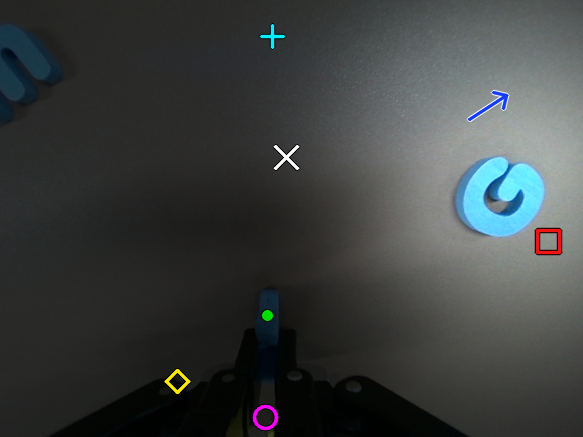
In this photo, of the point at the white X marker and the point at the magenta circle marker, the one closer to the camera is the point at the white X marker.
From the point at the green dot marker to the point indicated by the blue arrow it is 131 mm.
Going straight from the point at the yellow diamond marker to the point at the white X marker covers 91 mm.
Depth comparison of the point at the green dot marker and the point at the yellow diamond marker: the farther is the point at the green dot marker.
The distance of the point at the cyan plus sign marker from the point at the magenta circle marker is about 169 mm.
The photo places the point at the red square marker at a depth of 150 mm.
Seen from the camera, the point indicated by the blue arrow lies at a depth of 139 mm.
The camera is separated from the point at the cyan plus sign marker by 136 mm.
